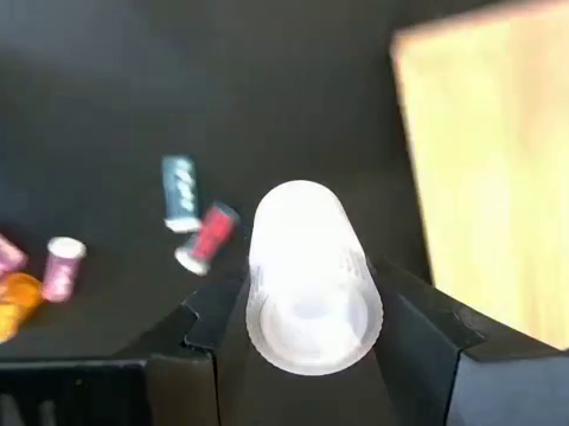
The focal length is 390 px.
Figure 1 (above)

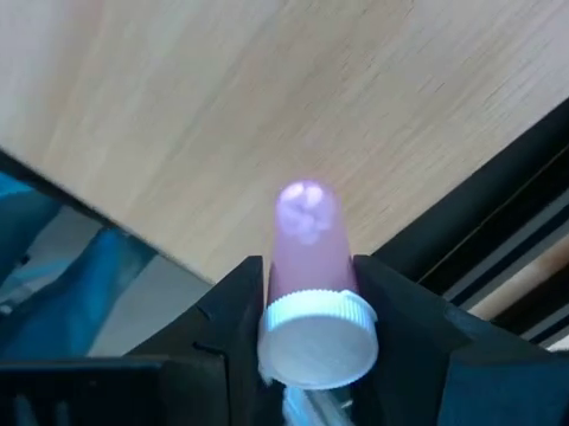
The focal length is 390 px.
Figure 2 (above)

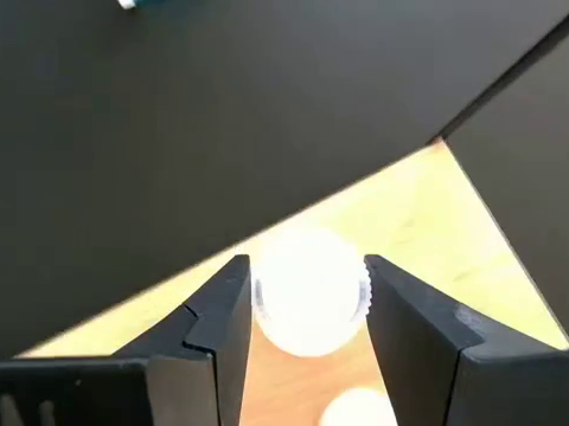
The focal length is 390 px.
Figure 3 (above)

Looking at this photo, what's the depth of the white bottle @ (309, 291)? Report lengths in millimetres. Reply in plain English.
It's 98 millimetres away.

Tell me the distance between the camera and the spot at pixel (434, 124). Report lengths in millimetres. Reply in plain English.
Roughly 213 millimetres from the viewpoint.

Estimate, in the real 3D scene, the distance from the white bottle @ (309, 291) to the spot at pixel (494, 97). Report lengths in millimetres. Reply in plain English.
Around 182 millimetres, point to point.

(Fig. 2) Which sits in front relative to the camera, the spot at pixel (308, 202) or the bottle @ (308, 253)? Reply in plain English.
Going with the bottle @ (308, 253).

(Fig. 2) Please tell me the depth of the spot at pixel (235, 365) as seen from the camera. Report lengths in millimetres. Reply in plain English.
Roughly 68 millimetres from the viewpoint.

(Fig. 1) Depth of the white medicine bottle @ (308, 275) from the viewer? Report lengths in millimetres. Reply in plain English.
Roughly 86 millimetres from the viewpoint.

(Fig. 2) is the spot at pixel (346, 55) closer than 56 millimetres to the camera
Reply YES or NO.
NO

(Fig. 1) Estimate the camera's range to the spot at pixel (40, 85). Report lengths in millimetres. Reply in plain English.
Its depth is about 367 millimetres.

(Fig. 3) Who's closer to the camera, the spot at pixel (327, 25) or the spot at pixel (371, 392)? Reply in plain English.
It's the spot at pixel (371, 392).

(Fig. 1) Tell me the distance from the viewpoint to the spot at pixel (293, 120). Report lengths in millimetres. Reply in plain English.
It's about 328 millimetres away.

